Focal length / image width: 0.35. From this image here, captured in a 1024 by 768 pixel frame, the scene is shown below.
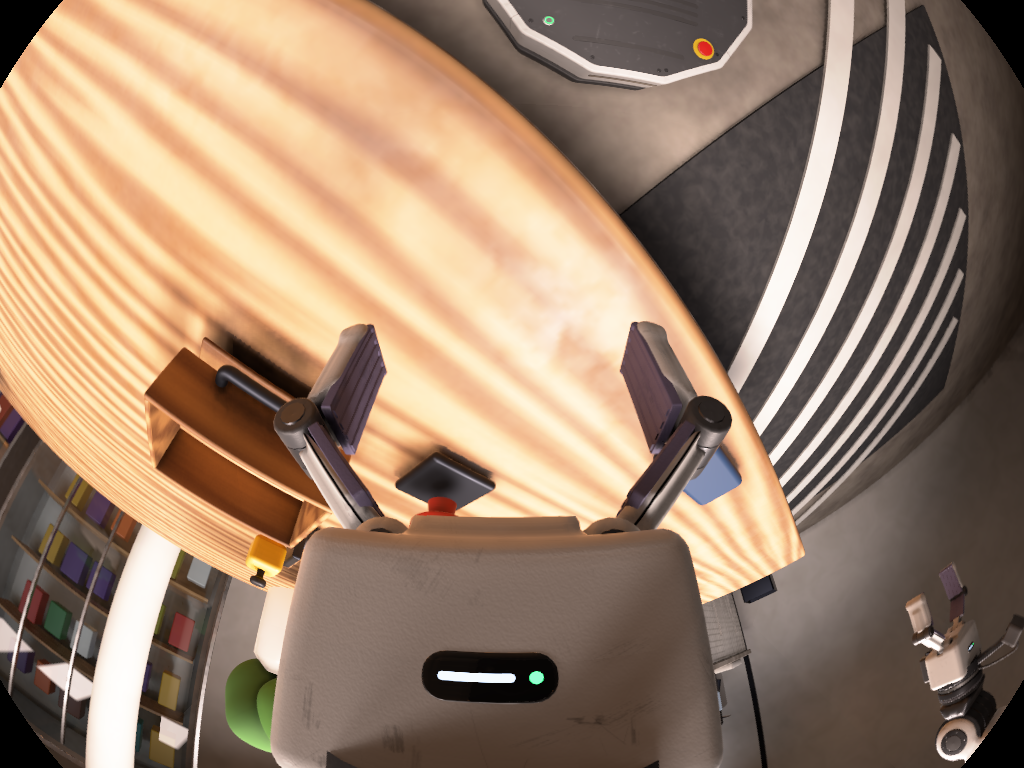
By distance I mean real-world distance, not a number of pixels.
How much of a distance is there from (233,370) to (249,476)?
0.459 feet

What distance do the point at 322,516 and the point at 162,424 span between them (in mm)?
148

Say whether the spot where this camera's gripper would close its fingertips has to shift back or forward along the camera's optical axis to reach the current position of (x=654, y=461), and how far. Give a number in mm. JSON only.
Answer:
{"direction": "back", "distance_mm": 52}

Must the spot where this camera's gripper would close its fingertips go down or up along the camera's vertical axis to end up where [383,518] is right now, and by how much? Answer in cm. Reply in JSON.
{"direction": "down", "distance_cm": 4.4}

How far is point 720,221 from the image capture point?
0.859 meters

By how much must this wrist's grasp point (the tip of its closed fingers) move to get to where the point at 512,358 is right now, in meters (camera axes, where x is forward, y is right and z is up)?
(0.098, 0.004, 0.002)

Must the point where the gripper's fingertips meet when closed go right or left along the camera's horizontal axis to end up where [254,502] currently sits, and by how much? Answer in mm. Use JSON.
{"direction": "left", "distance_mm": 227}

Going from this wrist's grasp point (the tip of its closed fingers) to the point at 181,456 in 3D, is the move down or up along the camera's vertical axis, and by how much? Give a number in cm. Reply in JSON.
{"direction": "down", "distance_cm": 7.8}

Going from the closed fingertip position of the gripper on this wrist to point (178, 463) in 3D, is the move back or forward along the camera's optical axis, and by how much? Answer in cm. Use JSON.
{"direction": "forward", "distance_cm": 7.1}

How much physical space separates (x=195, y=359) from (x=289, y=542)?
179mm

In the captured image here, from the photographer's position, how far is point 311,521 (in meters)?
0.222

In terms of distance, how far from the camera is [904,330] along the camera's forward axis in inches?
42.36

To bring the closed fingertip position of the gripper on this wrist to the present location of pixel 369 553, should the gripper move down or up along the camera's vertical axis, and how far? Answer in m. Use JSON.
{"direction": "down", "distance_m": 0.043}

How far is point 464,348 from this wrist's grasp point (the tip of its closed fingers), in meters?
0.096

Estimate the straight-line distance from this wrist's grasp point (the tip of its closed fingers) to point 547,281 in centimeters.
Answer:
8.0

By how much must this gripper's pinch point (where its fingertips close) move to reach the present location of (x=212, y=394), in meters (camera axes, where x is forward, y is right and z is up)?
(0.038, -0.190, -0.022)

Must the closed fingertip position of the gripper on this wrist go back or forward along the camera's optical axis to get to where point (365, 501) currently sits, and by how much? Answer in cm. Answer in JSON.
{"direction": "back", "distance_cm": 5.8}

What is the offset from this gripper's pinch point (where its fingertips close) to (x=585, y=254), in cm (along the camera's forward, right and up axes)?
(5.2, 4.5, 5.7)

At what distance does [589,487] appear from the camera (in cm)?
34.0

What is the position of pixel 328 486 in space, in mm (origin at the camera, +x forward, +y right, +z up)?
(82, -48, -27)
